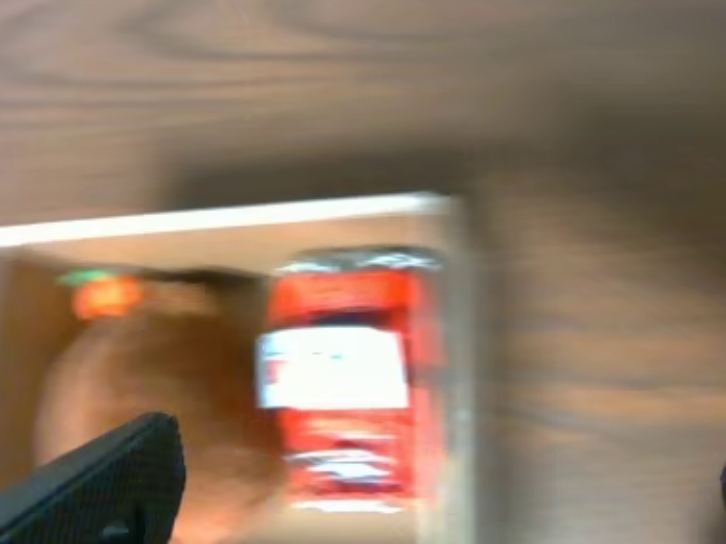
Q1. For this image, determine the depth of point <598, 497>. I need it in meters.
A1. 0.260 meters.

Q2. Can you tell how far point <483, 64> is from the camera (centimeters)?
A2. 31.8 centimeters.

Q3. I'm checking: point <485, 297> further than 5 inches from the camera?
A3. Yes.

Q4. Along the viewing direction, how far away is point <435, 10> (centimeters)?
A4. 33.3 centimeters.

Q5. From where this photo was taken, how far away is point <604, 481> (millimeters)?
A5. 260 millimeters.

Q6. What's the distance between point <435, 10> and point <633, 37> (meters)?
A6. 0.107 meters.

